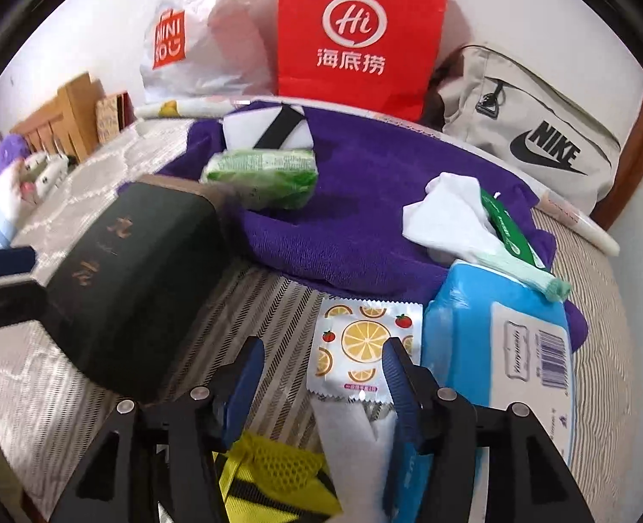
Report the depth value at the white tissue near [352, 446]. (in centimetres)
About 11.5 centimetres from the camera.
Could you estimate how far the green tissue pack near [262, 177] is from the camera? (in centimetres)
15.7 centimetres.
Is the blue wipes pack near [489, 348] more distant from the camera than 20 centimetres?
no
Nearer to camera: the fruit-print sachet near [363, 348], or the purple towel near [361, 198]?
It looks like the fruit-print sachet is nearer.
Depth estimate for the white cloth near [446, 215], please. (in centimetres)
It's about 16.7 centimetres away.
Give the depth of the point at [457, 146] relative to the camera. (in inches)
Maybe 10.2 inches.
